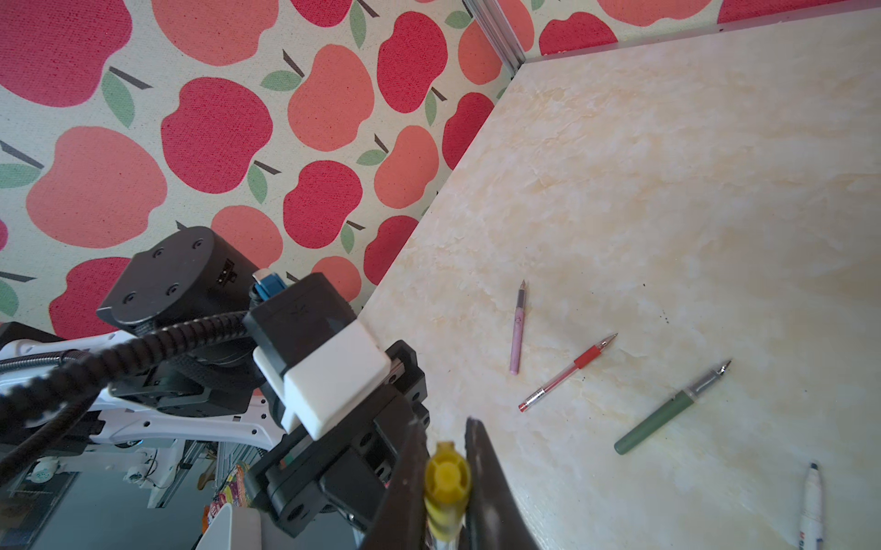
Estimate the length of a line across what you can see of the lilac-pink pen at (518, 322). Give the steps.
Actual size ≈ 12.1 cm
Opposite edges: (513, 374), (523, 281)
Size in the image = √((523 - 513)² + (374 - 281)²) = 94 px
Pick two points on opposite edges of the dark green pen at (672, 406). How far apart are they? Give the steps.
Actual size ≈ 12.0 cm
Opposite edges: (615, 450), (728, 365)
Size in the image = √((728 - 615)² + (450 - 365)²) = 141 px
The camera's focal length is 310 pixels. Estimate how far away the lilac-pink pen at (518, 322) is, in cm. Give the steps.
Depth = focal length · actual size / size in the image = 310 · 12.1 / 94 = 39.9 cm
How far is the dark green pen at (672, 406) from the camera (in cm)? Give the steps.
Depth = focal length · actual size / size in the image = 310 · 12.0 / 141 = 26.4 cm
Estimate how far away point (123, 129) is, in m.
0.471
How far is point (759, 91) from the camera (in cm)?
34.7
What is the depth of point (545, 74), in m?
0.635
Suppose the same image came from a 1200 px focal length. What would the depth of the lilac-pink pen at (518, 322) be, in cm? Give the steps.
Depth = focal length · actual size / size in the image = 1200 · 12.1 / 94 = 154.5 cm
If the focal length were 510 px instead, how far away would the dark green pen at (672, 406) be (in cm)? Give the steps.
Depth = focal length · actual size / size in the image = 510 · 12.0 / 141 = 43.4 cm
